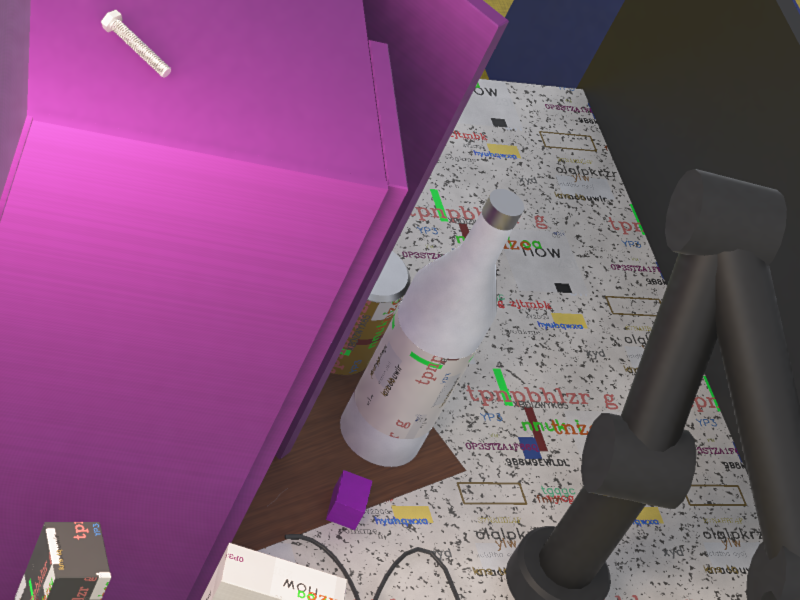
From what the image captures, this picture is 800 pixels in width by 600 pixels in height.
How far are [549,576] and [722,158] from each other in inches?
20.18

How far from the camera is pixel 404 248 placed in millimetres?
2076

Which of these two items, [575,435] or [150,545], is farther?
[575,435]

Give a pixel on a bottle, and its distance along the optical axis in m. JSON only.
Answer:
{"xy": [430, 342], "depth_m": 1.762}

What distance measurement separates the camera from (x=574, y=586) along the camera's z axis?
1.80 metres

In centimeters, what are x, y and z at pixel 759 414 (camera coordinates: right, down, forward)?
(28.1, 9.0, 165.6)

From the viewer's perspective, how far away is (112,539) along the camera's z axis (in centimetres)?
157.6

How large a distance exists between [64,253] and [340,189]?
18.1cm

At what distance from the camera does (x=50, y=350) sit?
1414 millimetres

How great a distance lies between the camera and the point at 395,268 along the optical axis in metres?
1.89

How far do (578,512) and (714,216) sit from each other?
290 millimetres

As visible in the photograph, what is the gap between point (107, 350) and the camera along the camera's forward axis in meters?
1.42

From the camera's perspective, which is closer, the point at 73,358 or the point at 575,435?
the point at 73,358

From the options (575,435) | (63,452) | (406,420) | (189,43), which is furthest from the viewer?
(575,435)

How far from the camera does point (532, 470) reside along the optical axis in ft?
6.35

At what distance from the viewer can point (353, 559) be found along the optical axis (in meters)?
1.79

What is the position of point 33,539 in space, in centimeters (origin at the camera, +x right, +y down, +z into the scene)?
(-27.1, 17.7, 156.6)

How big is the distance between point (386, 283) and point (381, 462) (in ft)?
0.52
